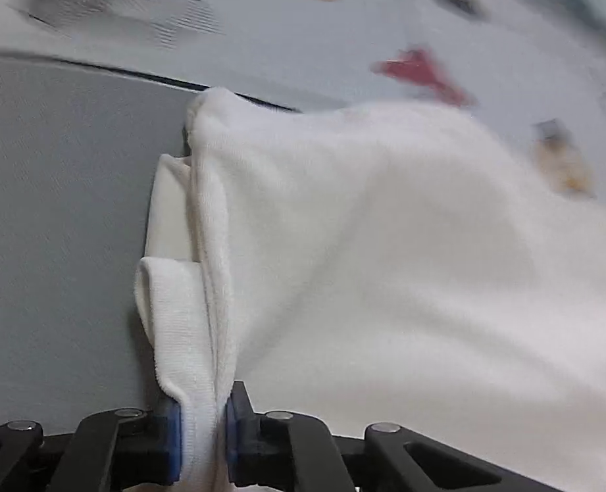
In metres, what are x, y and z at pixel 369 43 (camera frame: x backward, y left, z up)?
(-0.346, -0.055, 0.151)

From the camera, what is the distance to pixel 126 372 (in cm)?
18.6

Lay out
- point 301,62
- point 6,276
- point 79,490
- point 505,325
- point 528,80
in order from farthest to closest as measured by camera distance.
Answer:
point 528,80
point 301,62
point 505,325
point 6,276
point 79,490

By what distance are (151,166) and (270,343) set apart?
111 millimetres

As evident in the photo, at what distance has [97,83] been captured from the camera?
24.3cm

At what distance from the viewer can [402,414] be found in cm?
18.8

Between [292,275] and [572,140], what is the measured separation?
1.180ft

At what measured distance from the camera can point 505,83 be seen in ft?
1.32

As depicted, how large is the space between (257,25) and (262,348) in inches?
9.01

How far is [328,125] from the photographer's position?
228 millimetres

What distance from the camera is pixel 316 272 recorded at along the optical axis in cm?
19.8

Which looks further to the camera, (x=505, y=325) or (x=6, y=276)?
(x=505, y=325)

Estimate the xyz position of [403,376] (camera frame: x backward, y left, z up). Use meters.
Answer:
(-0.195, -0.043, -0.052)

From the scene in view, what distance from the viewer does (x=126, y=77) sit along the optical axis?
0.25 m

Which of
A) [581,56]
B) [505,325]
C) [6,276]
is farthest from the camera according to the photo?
[581,56]

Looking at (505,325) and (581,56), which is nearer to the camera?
(505,325)

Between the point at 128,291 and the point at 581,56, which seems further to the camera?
the point at 581,56

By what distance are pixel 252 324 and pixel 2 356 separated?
10.4 cm

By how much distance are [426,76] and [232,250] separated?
0.25m

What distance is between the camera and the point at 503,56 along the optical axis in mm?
427

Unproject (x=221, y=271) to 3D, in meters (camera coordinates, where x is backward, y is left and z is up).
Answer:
(-0.172, 0.029, -0.009)

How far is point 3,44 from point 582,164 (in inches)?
18.34

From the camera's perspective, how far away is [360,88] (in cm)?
31.6
